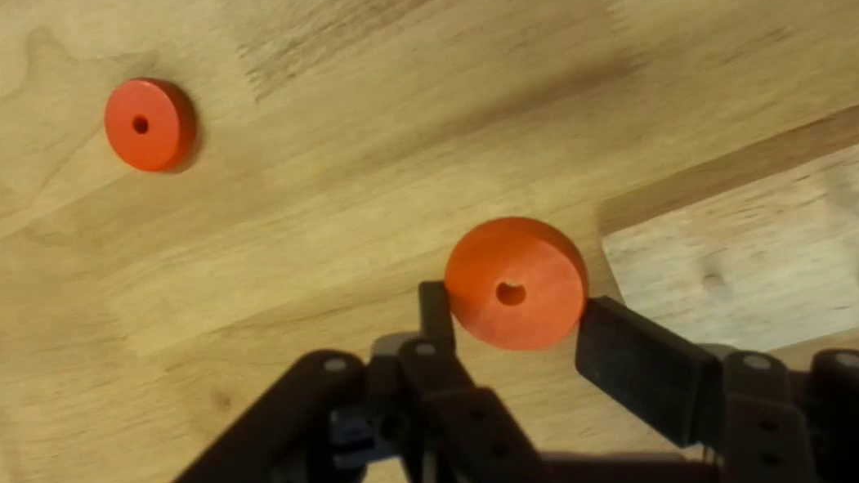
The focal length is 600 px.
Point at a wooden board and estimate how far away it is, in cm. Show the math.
Pixel: (784, 261)
Opposite edges: (763, 178), (819, 336)
Apparent span = √((819 - 763)² + (336 - 178)²) = 168 px
True span ≈ 5.4 cm
Depth = focal length × true span / apparent span = 600 × 5.4 / 168 = 19.3 cm
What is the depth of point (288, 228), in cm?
24.4
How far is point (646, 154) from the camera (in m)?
0.201
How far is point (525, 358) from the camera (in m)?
0.229
